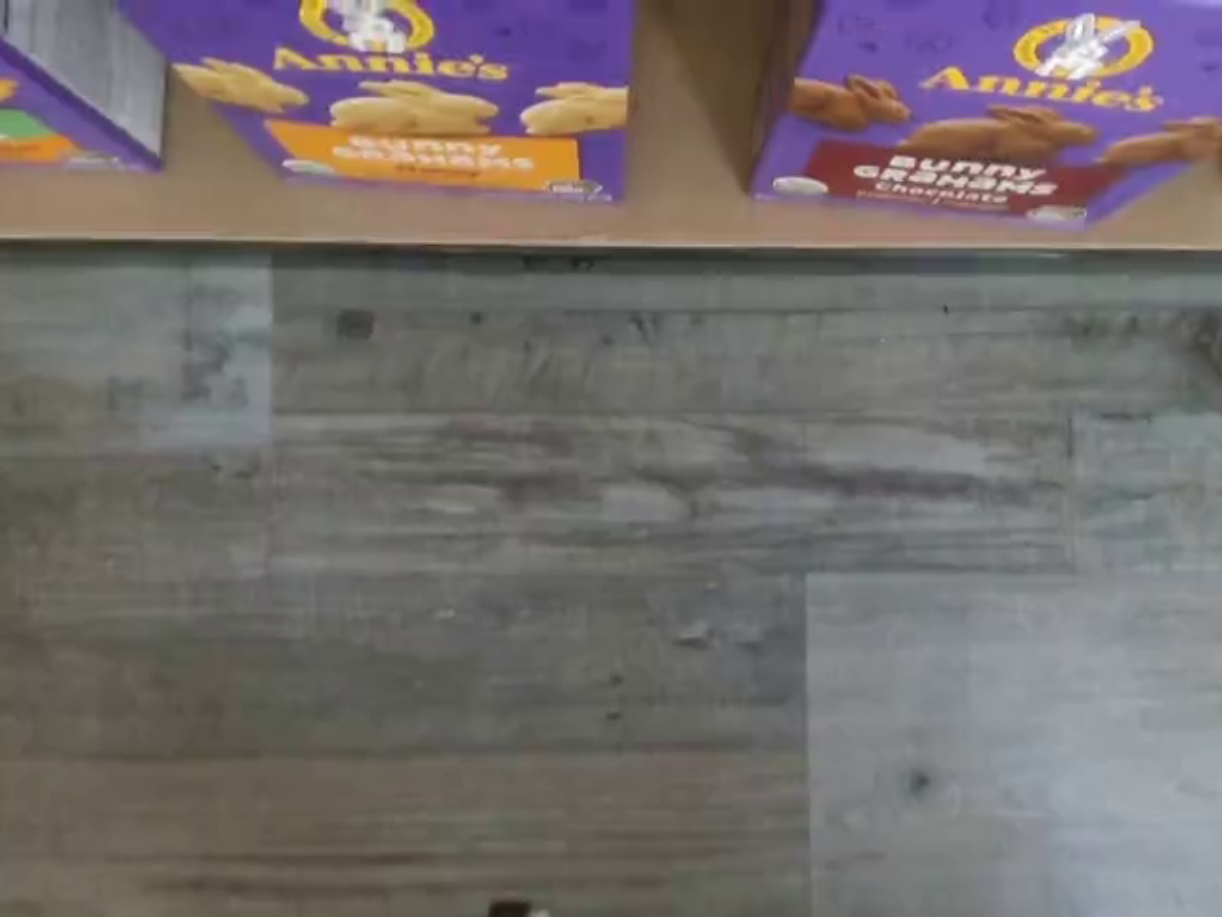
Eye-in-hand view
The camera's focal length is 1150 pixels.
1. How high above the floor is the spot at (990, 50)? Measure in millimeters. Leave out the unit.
233
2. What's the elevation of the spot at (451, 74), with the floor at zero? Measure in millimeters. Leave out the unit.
207
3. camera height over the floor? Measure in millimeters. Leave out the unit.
535
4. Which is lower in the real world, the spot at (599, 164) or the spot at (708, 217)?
spot at (708, 217)
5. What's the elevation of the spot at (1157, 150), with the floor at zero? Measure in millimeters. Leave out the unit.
172
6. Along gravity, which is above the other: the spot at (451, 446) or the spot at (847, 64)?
spot at (847, 64)
